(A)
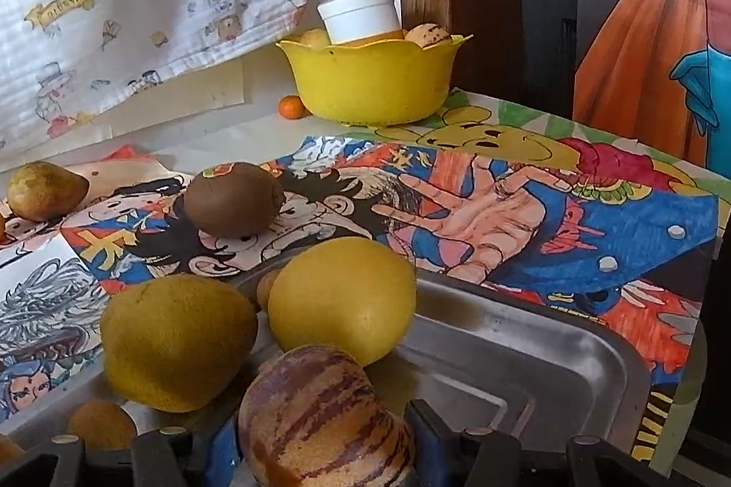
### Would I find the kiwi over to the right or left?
left

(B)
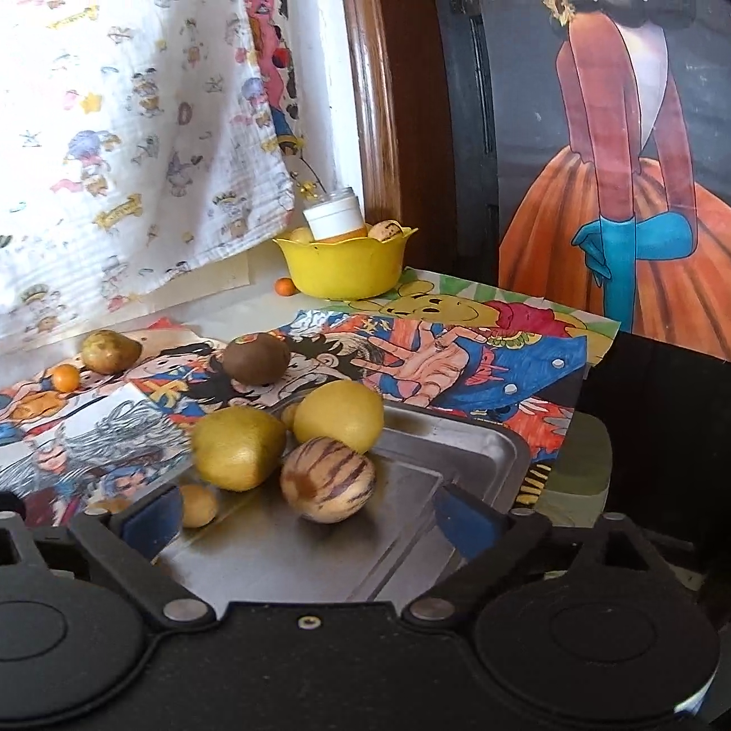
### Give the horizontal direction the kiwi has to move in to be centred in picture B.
right

